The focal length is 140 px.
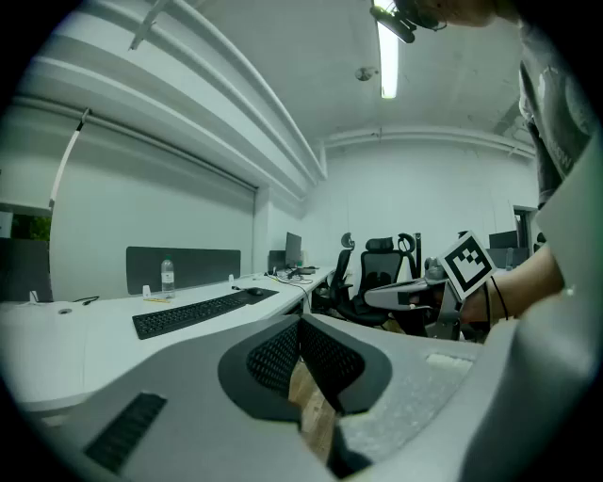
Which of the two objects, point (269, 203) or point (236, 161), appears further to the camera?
point (269, 203)

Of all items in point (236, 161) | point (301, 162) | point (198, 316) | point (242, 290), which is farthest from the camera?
point (301, 162)

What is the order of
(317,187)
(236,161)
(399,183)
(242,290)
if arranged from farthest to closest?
(317,187) > (399,183) > (236,161) > (242,290)

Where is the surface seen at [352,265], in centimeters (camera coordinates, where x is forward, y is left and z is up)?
(217.1, -82.2, -38.9)

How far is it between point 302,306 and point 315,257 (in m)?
1.346

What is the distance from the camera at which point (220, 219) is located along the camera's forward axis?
1.241 m

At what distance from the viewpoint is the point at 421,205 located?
1.769m

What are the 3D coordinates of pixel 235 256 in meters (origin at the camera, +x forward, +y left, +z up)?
(1.077, 0.533, -0.120)

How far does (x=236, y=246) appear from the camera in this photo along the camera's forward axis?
1420 mm

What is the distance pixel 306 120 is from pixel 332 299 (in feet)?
8.689

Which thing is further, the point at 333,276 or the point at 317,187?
the point at 317,187

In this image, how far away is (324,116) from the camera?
1777 millimetres

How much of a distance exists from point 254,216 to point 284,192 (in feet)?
2.028

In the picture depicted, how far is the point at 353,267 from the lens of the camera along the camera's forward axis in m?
2.165

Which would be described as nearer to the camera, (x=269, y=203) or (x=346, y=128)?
(x=269, y=203)

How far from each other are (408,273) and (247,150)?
8.363 ft

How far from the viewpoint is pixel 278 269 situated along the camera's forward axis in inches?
66.31

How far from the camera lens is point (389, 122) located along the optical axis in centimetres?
168.2

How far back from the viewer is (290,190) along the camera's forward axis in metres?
2.220

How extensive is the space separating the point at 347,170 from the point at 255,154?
1.697 metres

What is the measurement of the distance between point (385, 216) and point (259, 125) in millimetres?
2064

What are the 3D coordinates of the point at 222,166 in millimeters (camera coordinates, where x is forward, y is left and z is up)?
(1161, 749, 724)

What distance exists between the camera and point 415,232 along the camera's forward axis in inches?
70.85
